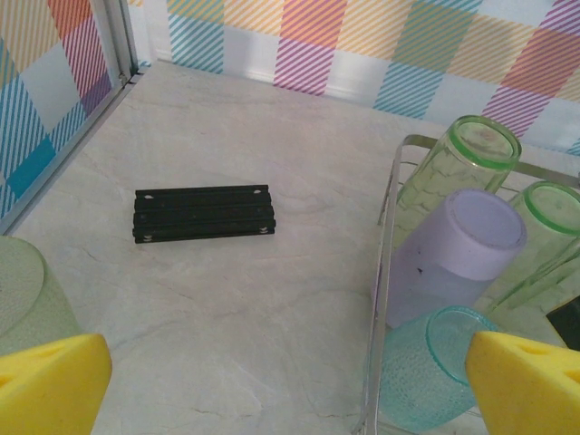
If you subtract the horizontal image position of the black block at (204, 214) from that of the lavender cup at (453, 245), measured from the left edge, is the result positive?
yes

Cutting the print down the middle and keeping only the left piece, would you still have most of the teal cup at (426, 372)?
no

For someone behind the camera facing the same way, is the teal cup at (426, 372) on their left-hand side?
no

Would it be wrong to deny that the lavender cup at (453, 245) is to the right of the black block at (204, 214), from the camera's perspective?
yes

